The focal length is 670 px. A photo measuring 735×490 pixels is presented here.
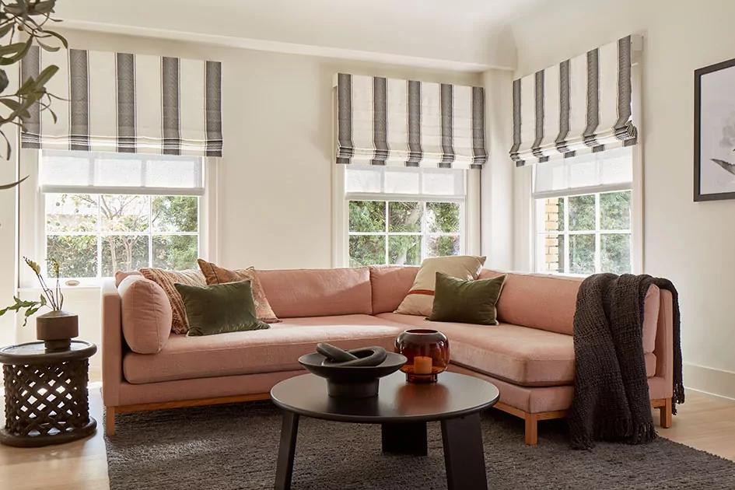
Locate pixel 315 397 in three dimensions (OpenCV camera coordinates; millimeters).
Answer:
(-202, 588, 2578)

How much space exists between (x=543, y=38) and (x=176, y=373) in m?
4.07

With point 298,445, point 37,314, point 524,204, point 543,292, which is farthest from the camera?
point 524,204

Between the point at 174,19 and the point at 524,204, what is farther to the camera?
the point at 524,204

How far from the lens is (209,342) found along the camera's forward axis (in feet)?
11.8

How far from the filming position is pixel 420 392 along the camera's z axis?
104 inches

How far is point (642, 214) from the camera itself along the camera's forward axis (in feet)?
15.3

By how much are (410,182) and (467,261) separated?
1313 mm

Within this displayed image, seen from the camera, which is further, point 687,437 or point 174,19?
point 174,19

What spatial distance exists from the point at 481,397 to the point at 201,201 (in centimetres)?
340

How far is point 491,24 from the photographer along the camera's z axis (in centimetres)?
576

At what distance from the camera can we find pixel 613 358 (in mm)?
3273

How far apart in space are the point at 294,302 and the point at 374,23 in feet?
7.91

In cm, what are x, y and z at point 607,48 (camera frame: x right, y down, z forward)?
(174, -142, 482)

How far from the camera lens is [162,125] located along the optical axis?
16.6ft

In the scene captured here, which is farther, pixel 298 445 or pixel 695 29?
pixel 695 29

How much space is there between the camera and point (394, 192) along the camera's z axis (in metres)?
5.95

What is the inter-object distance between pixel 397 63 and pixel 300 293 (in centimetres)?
237

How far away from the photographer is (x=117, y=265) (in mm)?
5152

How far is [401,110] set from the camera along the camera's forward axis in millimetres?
5824

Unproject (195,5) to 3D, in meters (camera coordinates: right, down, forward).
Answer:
(-1.28, -1.79, 4.97)

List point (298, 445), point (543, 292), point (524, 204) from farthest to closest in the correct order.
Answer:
1. point (524, 204)
2. point (543, 292)
3. point (298, 445)

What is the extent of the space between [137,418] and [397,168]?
3.18 meters
